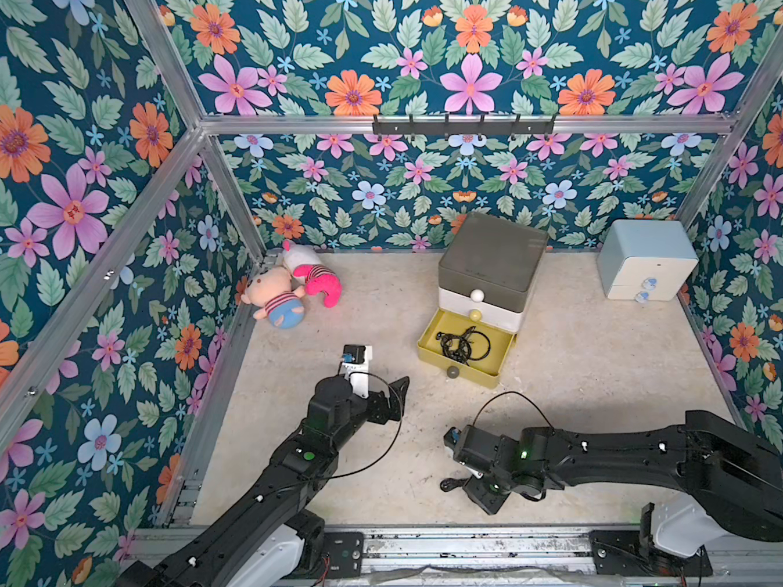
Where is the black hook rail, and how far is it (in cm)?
(412, 128), 93.6 cm
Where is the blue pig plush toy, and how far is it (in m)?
(270, 287), 1.053 m
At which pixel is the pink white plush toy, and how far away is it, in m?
(306, 265), 1.067 m
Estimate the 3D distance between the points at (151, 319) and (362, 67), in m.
0.66
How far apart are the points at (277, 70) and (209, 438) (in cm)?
78.4
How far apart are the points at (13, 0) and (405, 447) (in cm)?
92.1
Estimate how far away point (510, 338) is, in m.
0.98
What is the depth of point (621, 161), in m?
1.05
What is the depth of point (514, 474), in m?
0.60
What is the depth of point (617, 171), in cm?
106.9
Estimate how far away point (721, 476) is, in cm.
43.5
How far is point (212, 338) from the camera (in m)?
1.05
